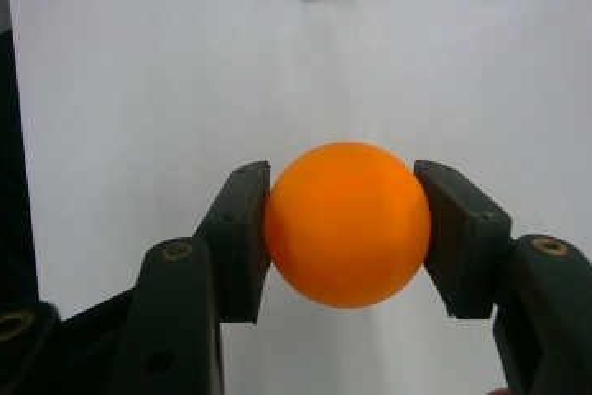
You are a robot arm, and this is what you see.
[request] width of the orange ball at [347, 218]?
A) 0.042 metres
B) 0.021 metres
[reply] A
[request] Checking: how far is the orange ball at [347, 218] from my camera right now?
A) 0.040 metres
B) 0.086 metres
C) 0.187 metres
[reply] B
